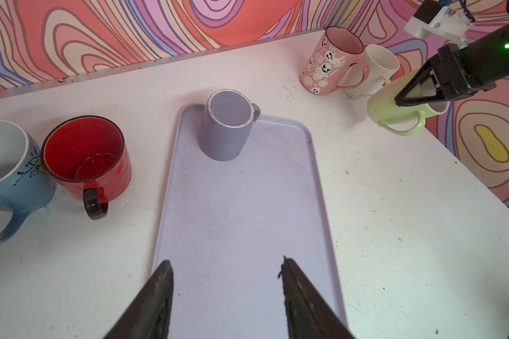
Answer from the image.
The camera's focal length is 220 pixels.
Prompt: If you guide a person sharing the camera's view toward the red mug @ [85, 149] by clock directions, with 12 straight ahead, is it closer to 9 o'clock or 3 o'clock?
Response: 9 o'clock

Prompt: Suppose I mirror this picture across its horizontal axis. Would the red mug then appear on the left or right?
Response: left

